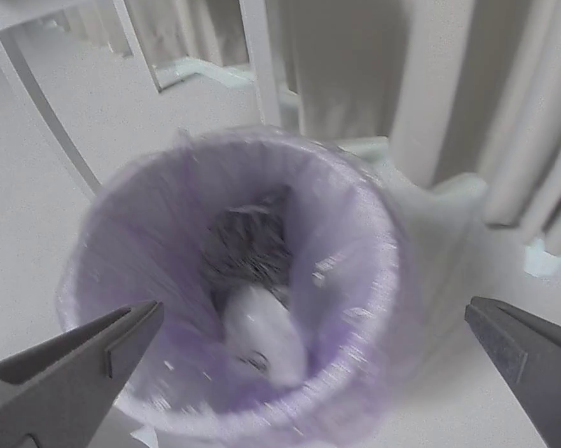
**How far into the scene is point <271, 249>, counting from the camera?
A) 33.4 cm
B) 57.2 cm**
A)

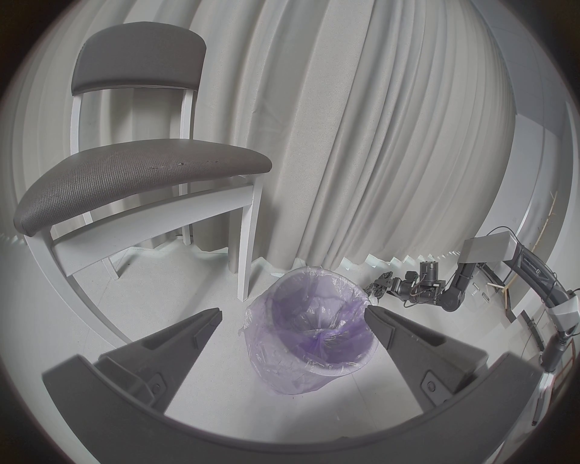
**How far into the scene is point <380, 350>, counting from the camera?
A) 106.5 cm
B) 67.9 cm
C) 43.3 cm**
C)

